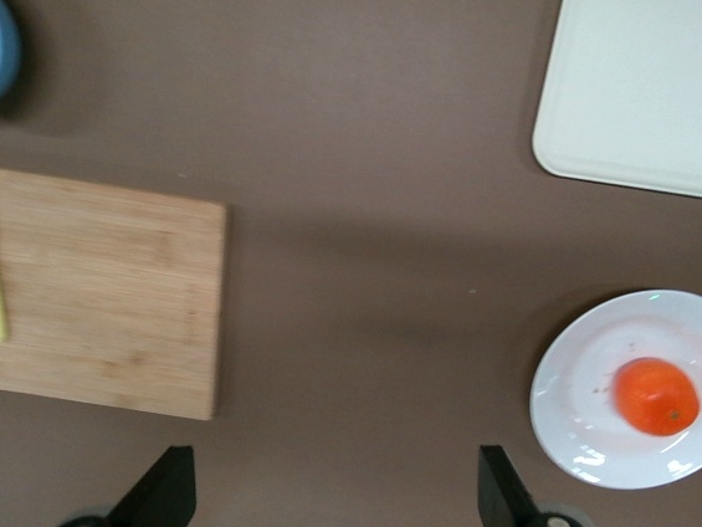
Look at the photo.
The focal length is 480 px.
Going straight from the orange @ (656, 397) to the plate @ (587, 392) covers 2.6 in.
Of the spot at pixel (559, 10) and the spot at pixel (306, 404), the camera is closer to the spot at pixel (559, 10).
The estimated depth of the orange @ (656, 397) from the camera is 18.1 in.
Measured from the camera, the plate @ (587, 392) is 19.9 in away.
The scene depth at the spot at pixel (395, 349) is 20.0 in.
From where the picture was taken, the spot at pixel (400, 390) is about 20.4 in away.
From where the picture was taken, the spot at pixel (169, 361) is about 20.1 in away.
